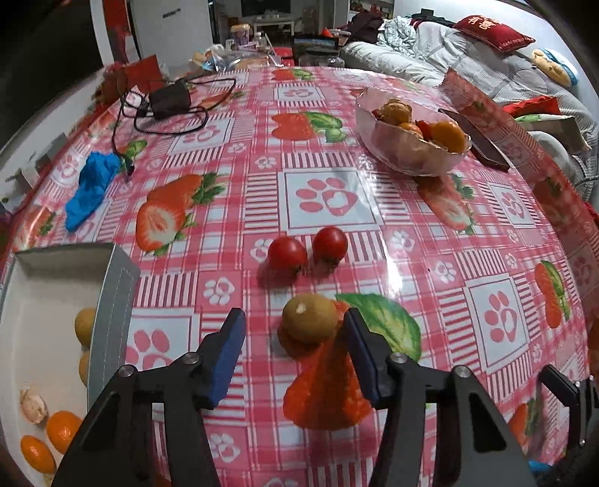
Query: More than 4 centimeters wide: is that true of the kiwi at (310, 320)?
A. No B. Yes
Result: A
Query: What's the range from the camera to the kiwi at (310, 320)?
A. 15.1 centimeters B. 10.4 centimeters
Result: B
